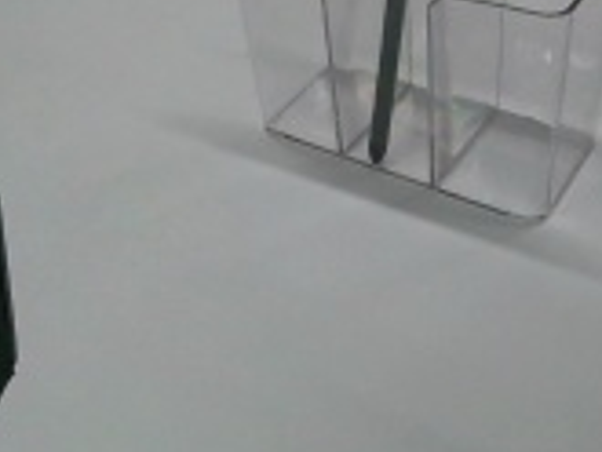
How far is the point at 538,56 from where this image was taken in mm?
237

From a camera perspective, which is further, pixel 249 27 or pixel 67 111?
pixel 67 111

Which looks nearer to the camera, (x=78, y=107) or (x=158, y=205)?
(x=158, y=205)

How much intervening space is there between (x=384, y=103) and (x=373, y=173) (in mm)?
37

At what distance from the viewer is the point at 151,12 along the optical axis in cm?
43.4

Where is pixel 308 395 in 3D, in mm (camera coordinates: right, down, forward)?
(2, 51, 245)

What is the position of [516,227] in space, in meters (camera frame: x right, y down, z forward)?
(0.077, 0.000, 0.284)

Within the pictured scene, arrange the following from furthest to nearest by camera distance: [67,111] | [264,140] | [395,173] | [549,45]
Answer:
1. [67,111]
2. [264,140]
3. [395,173]
4. [549,45]

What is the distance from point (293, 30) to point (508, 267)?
11.5 centimetres

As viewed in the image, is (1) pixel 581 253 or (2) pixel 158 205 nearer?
(1) pixel 581 253

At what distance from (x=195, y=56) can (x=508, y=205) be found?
18.6 centimetres

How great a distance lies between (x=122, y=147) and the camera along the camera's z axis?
0.347 meters

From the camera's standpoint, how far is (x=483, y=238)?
28.3 centimetres

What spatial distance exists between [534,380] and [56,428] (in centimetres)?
14.5

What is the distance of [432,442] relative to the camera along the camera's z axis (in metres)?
0.229

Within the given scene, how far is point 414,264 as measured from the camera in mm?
278

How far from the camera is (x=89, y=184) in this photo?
1.088 feet

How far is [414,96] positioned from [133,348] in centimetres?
12.9

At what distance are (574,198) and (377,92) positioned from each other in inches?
3.24

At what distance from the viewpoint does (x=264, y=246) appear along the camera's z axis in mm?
294

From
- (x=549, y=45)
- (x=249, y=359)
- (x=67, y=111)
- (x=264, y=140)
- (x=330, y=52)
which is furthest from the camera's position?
(x=67, y=111)

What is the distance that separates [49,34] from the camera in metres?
0.430

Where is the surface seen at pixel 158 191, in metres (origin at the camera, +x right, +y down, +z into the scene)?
(-0.058, -0.014, 0.322)
